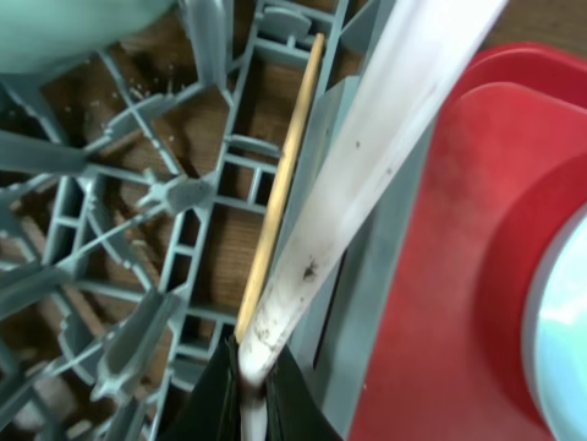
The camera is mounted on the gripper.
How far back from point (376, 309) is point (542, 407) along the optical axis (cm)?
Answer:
10.4 centimeters
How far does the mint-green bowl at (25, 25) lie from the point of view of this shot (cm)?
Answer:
8.8 centimeters
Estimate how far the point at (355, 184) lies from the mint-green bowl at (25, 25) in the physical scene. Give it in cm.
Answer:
8.9 centimeters
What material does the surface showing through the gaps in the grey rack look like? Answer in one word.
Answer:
Wood
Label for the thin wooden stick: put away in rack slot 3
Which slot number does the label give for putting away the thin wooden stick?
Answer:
The label says it goes in rack slot 3.
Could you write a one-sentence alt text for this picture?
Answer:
A close-up of a long white object at the dark gripper tips, with a thin wooden stick, a grey slatted rack and something red nearby.
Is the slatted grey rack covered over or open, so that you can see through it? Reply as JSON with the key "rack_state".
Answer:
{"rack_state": "open"}
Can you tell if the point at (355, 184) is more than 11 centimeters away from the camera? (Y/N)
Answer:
N
